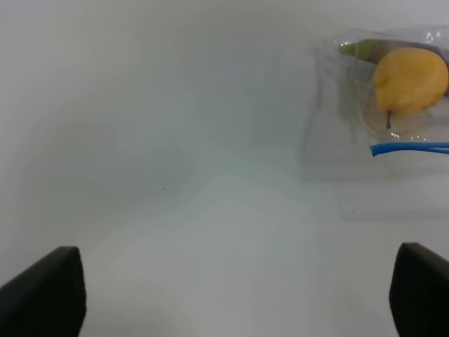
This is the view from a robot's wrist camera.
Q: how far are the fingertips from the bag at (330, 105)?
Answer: 41.2 cm
